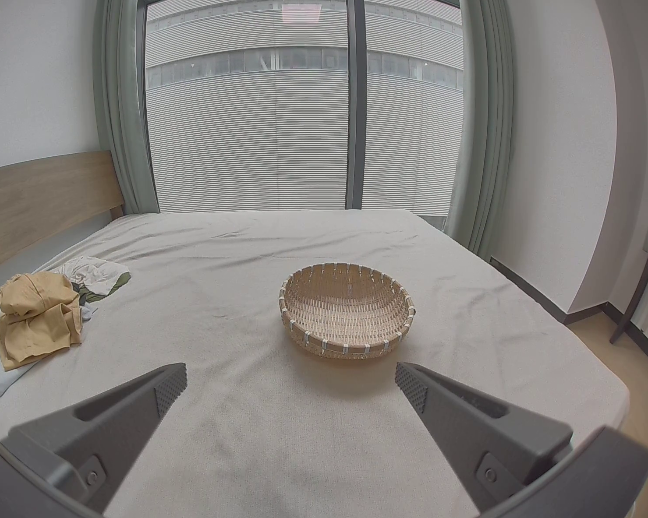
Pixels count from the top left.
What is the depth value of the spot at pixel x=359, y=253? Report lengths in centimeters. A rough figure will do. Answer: Depth: 82 centimeters.
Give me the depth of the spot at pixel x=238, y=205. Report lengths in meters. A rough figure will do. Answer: Estimated at 1.43 meters.
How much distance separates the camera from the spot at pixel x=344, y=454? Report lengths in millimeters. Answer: Roughly 250 millimeters from the viewpoint.
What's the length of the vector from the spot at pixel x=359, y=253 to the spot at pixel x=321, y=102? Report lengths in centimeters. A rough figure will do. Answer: roughly 105 centimeters
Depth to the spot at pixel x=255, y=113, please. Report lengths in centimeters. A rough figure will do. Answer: I'd estimate 121 centimeters.
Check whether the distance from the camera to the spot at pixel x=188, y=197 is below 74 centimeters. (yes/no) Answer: no
